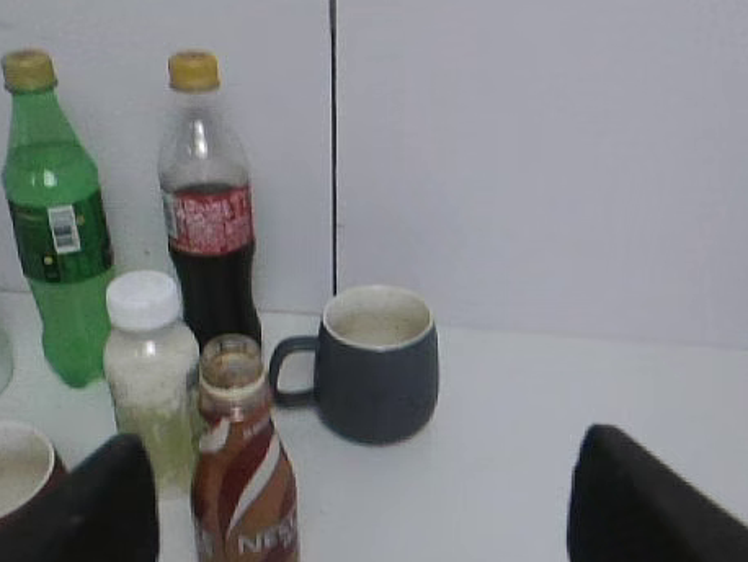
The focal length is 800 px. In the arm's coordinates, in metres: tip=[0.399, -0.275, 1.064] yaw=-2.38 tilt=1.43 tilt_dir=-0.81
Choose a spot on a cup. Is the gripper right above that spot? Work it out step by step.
Cup: pixel (374, 392)
Where the gripper would land: below the image
Gap right in the image ≈ 0.008 m
Gap up in the image ≈ 0.330 m
Image right, in the arm's axes = (cos(yaw), sin(yaw)) = (cos(-2.38), sin(-2.38)) = (-0.724, -0.690)
Image up, in the arm's axes = (-sin(yaw), cos(yaw)) = (0.690, -0.724)
Move = gap right × image right + gap up × image up = 0.008 × (-0.724, -0.690) + 0.330 × (0.690, -0.724) = (0.222, -0.244) m
Target = tip + move = (0.399, -0.275) + (0.222, -0.244) = (0.621, -0.519) m
Length of the move = √(0.222² + (-0.244)²) = 0.330 m
Lined up (within 0.02 m)? 0.330 ≥ 0.02, so no
